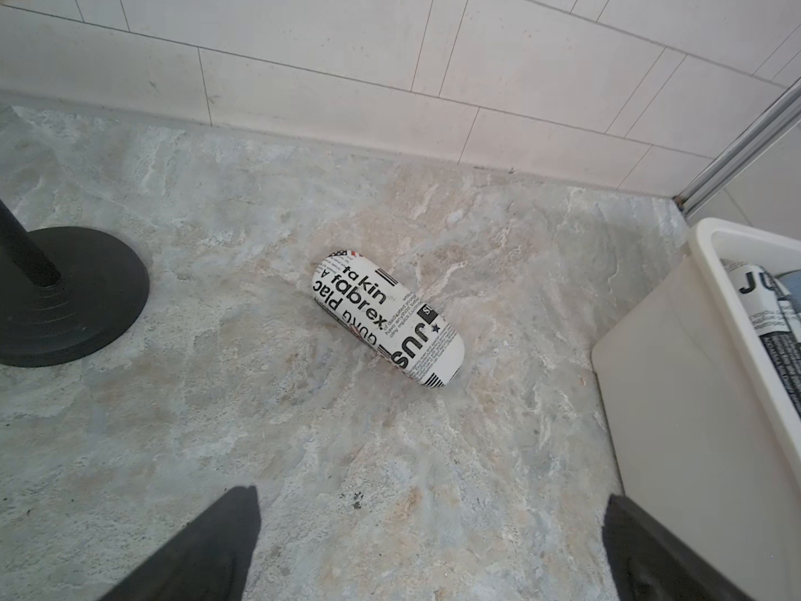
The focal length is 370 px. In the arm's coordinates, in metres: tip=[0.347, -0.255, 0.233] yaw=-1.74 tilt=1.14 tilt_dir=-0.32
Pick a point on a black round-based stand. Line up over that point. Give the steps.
Black round-based stand: at (48, 295)
Spot straight below the gripper: (337, 554)
Error right in the picture ≈ -0.237 m
Error up in the picture ≈ 0.144 m
Picture right, in the arm's axes = (cos(yaw), sin(yaw)) = (cos(-1.74), sin(-1.74)) = (-0.168, -0.986)
Picture up, in the arm's axes = (-sin(yaw), cos(yaw)) = (0.986, -0.168)
Move = error right × picture right + error up × picture up = -0.237 × (-0.168, -0.986) + 0.144 × (0.986, -0.168) = (0.182, 0.209) m
Goal = tip + move = (0.347, -0.255) + (0.182, 0.209) = (0.529, -0.046) m
Distance to move = √(0.182² + 0.209²) = 0.277 m
Already lined up (within 0.02 m)? 0.277 ≥ 0.02, so no
